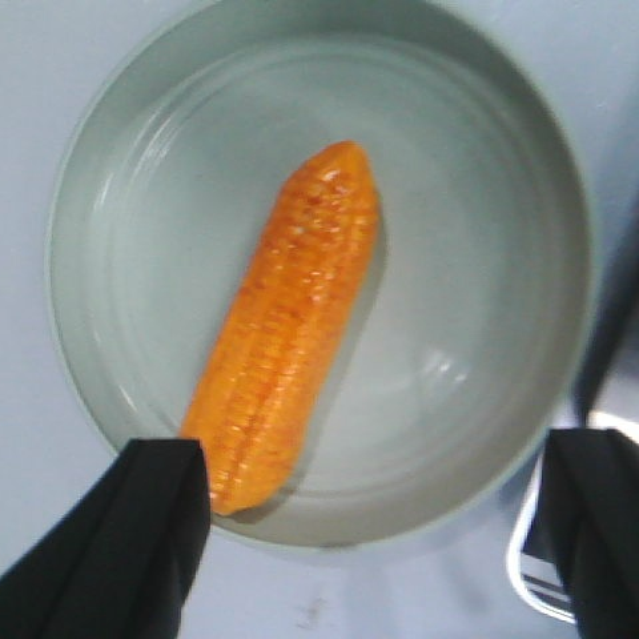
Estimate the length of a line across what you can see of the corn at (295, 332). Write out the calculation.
True size ~ 3.8 cm
Edges: (230, 307), (337, 348)
Size in pixels = sqrt((337 - 230)**2 + (348 - 307)**2) = 115 px
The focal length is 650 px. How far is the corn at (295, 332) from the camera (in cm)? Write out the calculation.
Depth = focal length * true size / size in pixels = 650 * 3.8 / 115 = 21.5 cm
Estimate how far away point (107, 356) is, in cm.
25.8
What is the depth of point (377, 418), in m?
0.248
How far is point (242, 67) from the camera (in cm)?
23.6
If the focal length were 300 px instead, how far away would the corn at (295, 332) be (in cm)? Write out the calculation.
Depth = focal length * true size / size in pixels = 300 * 3.8 / 115 = 9.9 cm
